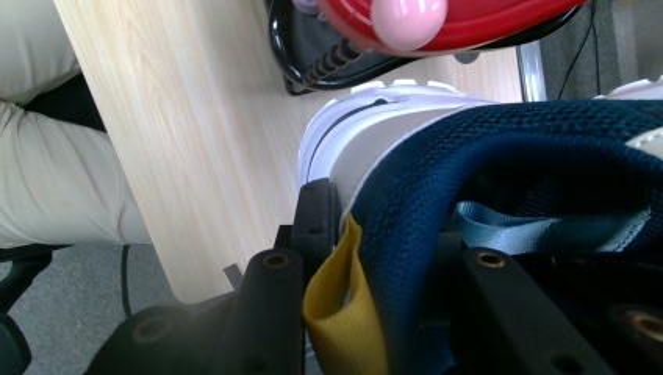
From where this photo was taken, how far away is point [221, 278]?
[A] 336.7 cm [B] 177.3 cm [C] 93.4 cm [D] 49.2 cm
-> D
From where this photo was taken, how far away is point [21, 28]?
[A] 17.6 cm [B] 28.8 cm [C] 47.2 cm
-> C
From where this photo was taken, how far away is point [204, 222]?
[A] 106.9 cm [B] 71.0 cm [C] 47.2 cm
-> C
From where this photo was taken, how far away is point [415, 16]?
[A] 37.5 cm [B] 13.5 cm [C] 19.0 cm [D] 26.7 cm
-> B
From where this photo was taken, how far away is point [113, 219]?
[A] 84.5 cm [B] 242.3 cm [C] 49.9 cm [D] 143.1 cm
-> C
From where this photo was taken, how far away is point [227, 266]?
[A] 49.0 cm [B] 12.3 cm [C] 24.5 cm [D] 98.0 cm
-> A
